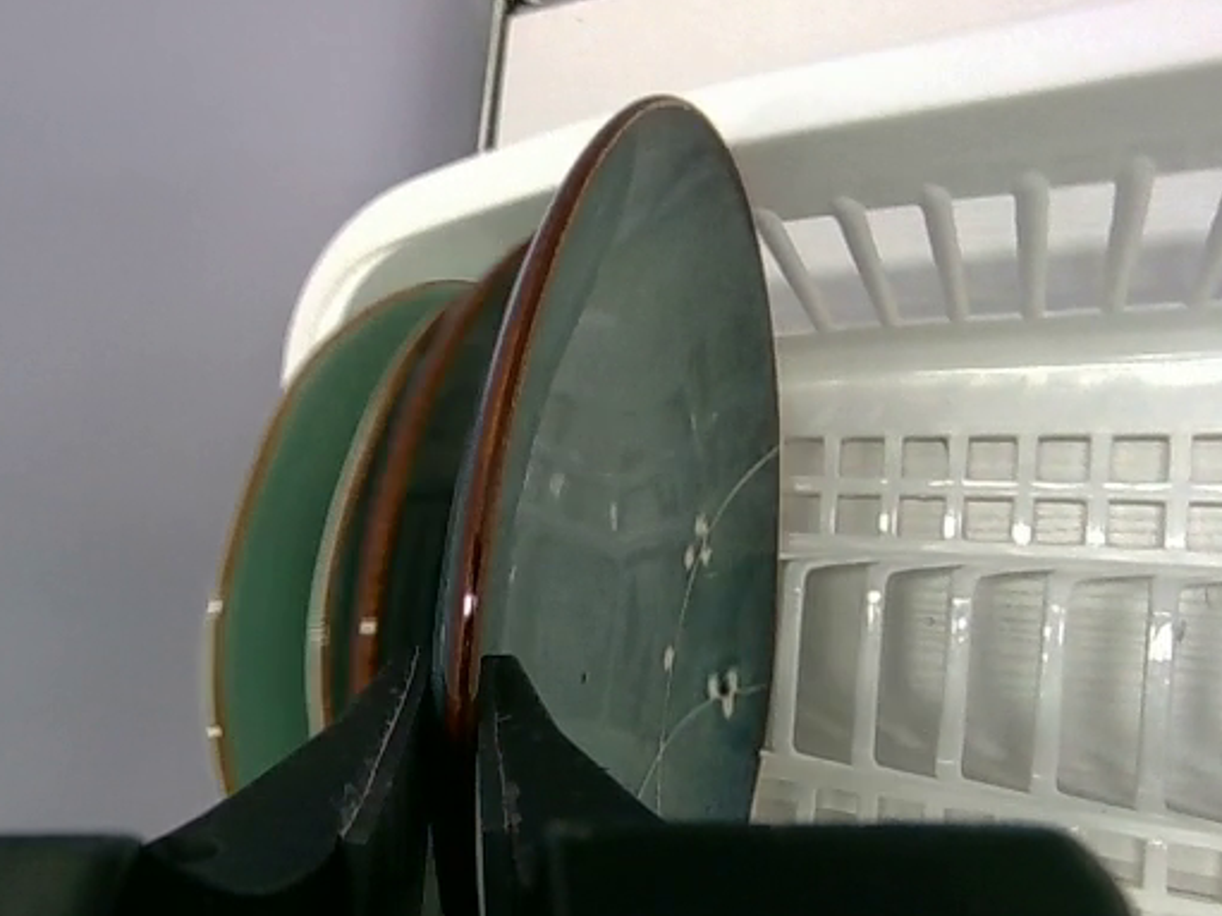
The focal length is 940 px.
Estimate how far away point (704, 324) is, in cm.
22.6
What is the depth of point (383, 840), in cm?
8.8
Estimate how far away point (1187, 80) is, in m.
0.169
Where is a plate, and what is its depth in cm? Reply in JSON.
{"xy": [254, 615], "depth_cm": 18.8}
